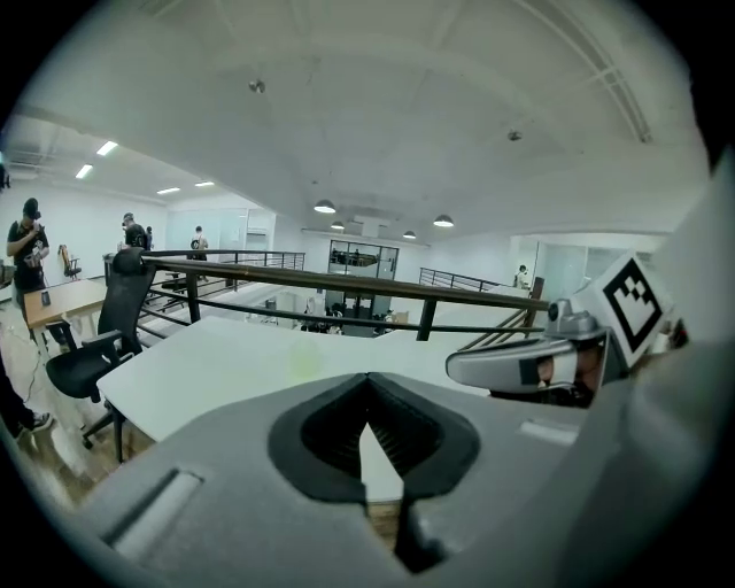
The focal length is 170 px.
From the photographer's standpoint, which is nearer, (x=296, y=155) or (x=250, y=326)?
(x=250, y=326)

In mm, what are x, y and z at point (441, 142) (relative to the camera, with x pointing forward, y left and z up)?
(2605, -1439, 2880)

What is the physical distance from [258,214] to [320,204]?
7.481 feet

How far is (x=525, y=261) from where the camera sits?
147.35 inches

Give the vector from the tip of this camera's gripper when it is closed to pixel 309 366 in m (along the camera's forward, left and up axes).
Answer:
(0.398, 0.191, -0.188)

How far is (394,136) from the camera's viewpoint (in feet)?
8.910

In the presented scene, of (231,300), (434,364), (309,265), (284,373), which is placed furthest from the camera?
(309,265)

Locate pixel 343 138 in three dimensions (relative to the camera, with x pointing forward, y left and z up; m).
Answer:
(2.798, 0.469, 3.067)

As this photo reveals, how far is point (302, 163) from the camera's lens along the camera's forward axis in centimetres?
337.8

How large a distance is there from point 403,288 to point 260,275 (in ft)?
2.364

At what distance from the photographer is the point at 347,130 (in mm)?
2588

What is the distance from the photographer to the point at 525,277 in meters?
3.761

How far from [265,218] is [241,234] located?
2.823 ft

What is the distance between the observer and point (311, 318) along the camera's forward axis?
2.839 feet

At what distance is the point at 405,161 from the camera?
11.161 ft

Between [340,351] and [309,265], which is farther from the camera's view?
[309,265]

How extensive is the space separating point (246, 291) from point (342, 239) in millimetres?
4500

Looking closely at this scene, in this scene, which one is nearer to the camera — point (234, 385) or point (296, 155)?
point (234, 385)

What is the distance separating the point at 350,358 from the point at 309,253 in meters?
7.007

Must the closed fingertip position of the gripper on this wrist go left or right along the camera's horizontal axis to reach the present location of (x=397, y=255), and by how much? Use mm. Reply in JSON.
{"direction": "right", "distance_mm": 1275}

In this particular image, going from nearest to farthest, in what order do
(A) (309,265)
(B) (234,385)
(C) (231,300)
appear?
(B) (234,385)
(C) (231,300)
(A) (309,265)

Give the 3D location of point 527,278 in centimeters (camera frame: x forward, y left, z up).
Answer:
(374.6, -438.9, 34.2)

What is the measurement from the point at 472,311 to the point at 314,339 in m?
2.754

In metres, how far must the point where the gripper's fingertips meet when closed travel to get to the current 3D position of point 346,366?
0.477

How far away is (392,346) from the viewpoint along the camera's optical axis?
0.715 m

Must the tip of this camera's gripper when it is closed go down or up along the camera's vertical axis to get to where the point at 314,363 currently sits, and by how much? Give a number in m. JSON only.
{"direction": "down", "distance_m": 0.184}

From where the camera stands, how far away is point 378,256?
7.148 metres
